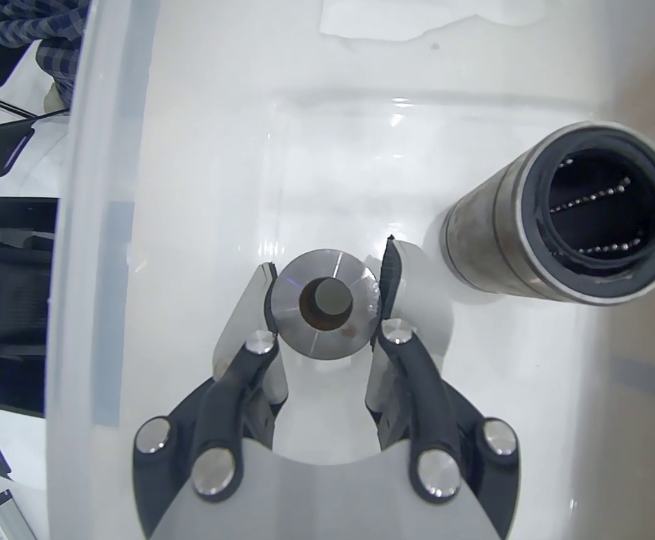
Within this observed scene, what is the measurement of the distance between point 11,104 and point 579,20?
81.1cm

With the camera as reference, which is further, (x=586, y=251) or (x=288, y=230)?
(x=288, y=230)

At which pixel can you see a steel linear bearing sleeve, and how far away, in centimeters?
(567, 222), 9.4 centimeters

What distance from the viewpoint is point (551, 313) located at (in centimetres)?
14.2

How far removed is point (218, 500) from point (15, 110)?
755 mm

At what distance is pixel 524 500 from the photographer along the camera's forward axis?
14.1 centimetres

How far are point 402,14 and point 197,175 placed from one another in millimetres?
141

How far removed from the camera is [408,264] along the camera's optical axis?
10.7cm

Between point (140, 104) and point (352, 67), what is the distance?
119 millimetres

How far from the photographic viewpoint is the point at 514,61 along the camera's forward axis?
0.476 feet

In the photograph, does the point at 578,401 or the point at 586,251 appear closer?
the point at 586,251

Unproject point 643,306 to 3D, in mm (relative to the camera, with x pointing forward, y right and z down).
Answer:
(114, 133, 16)

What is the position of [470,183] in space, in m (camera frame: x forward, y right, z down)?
(0.147, 0.071, -0.044)

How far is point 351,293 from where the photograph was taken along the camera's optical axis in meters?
0.099

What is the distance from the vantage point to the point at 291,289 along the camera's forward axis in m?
0.102

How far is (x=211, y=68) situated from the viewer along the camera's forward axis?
0.523 ft

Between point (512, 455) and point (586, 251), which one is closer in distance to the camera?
point (512, 455)

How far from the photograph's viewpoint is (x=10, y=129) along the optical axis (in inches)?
17.27
